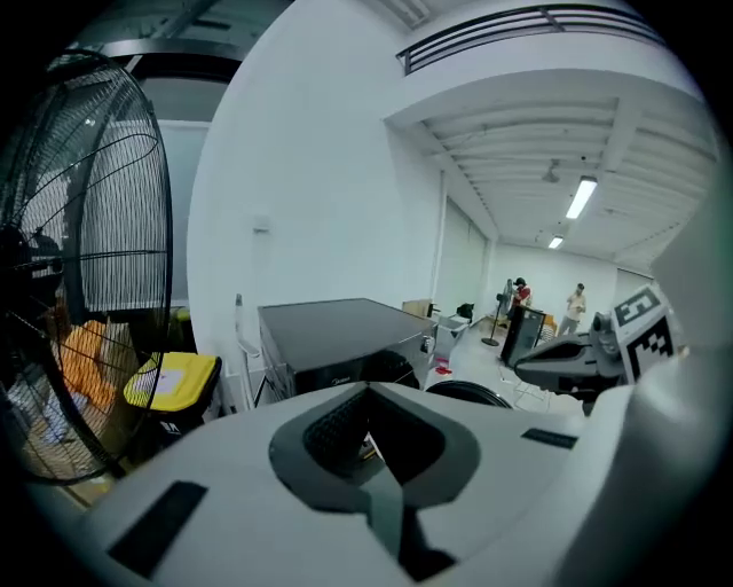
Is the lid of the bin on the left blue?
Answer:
No, the bin's lid is yellow.
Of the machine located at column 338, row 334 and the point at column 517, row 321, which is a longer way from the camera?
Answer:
point at column 517, row 321
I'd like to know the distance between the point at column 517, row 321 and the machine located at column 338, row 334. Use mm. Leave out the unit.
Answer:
3311
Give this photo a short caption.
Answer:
Robot gripper's view of a white-walled workshop
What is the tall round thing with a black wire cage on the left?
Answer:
A large fan
